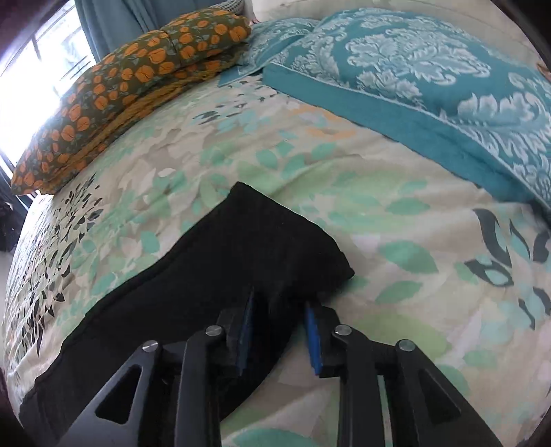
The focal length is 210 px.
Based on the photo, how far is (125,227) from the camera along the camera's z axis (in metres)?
0.204

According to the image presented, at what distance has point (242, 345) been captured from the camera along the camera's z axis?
72 mm

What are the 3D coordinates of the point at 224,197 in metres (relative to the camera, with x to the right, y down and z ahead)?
(-0.049, -0.035, 0.184)

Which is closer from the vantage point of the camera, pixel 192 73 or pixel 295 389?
pixel 295 389

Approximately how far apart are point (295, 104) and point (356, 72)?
10.5 centimetres

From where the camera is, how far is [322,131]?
8.41 inches

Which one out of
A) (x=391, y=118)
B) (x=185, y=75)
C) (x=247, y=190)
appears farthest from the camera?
(x=185, y=75)

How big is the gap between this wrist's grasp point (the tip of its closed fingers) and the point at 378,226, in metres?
0.079

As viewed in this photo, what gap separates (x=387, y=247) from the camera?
0.400 feet

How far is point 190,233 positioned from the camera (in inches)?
6.50

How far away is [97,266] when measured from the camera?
186mm

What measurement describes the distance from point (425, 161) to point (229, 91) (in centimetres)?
39.1

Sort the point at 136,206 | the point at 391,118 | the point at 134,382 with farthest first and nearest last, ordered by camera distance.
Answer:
the point at 136,206
the point at 391,118
the point at 134,382

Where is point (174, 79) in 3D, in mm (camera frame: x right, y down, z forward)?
(-311, -470, 446)

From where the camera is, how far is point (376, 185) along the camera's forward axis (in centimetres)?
15.2

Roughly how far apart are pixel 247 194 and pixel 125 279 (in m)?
0.144

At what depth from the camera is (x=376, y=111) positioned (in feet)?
0.666

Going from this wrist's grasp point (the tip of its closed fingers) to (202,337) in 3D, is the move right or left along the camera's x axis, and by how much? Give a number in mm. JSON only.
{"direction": "left", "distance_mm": 30}

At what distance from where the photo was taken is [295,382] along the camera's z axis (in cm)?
9.3

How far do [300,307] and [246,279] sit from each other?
4.0 centimetres

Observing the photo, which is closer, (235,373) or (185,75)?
(235,373)

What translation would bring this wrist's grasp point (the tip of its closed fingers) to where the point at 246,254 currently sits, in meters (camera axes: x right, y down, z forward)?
(-0.022, -0.025, 0.007)

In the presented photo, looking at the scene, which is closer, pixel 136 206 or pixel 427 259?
pixel 427 259

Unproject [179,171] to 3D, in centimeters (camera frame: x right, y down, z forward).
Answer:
(-12.1, -7.9, 23.0)

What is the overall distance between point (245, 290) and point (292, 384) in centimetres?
6.3

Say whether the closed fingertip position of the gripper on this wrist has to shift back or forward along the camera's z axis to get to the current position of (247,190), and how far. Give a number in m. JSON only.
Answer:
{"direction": "forward", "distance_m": 0.035}
